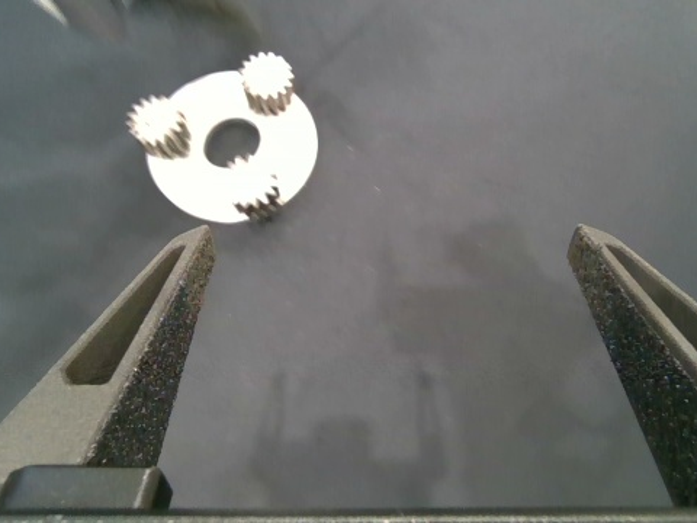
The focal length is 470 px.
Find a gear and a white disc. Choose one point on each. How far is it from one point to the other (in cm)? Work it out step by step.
Gear: at (159, 130), depth ≈ 37.1 cm
White disc: at (198, 183), depth ≈ 38.5 cm
Difference in the image plane ≈ 4.8 cm
Depth difference = 38.5 - 37.1 = 1.4 cm
Distance = √(difference in the image plane² + depth difference²) = √(4.8² + 1.4²) = 5.0 cm
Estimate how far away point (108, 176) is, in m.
0.394
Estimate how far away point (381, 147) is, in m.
0.402
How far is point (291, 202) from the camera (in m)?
0.386
